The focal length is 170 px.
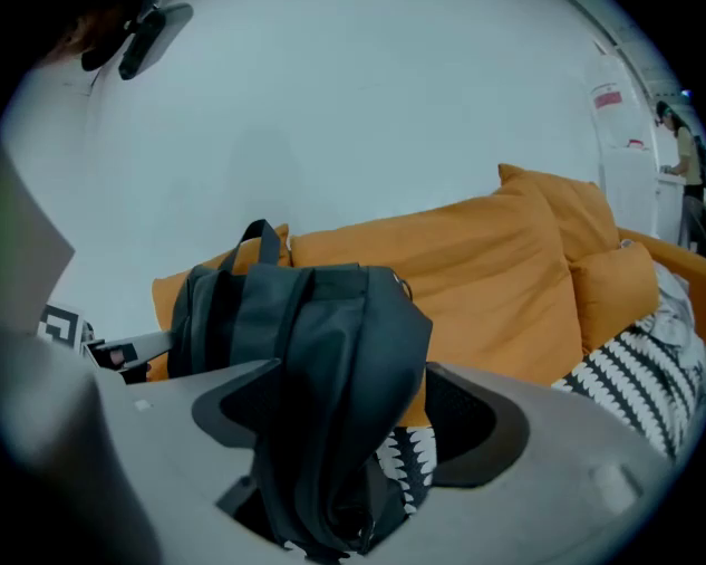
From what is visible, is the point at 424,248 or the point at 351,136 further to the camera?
the point at 351,136

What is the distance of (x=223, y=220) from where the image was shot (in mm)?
404

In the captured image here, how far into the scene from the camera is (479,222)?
0.188 m

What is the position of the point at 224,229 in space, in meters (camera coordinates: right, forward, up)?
(-0.378, 0.414, 0.155)

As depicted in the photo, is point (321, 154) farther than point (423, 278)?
Yes

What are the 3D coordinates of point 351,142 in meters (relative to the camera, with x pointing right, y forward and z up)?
(-0.003, 0.330, 0.331)

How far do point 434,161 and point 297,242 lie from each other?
381 mm

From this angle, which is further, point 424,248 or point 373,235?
point 373,235

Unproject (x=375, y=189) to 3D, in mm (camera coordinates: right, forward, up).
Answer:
(54, 375, 226)

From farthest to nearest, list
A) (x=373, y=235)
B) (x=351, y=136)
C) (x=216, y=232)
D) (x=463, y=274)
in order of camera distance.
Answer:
(x=216, y=232) > (x=351, y=136) > (x=373, y=235) > (x=463, y=274)

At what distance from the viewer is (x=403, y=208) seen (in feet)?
1.280

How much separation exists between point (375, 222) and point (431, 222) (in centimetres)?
8.9

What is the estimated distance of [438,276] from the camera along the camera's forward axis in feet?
0.628

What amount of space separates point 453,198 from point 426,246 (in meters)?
0.293

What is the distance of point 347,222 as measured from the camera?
0.410m

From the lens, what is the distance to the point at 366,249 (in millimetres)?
230

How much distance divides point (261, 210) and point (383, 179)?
0.323 metres

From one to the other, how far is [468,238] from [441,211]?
0.243 ft

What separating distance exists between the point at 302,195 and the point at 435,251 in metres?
0.345

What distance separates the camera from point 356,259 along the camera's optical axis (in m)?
0.228

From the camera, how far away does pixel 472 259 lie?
0.179m

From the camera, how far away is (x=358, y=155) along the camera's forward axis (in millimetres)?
343

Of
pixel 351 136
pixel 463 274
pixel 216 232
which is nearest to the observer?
pixel 463 274
